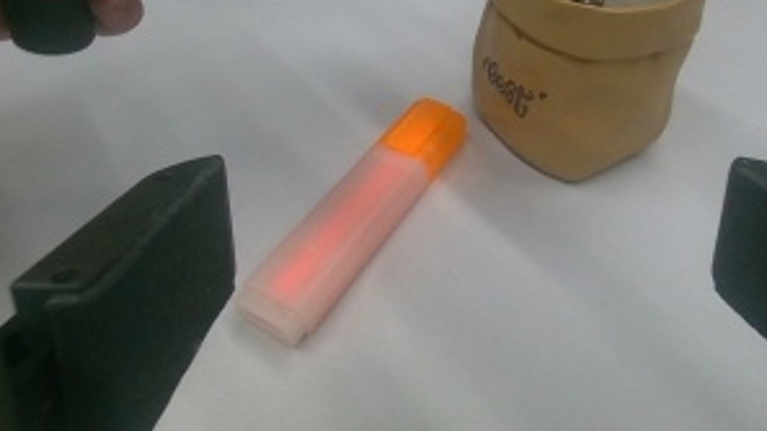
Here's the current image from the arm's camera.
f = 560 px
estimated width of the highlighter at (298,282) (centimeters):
2.6
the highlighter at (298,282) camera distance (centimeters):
17.7
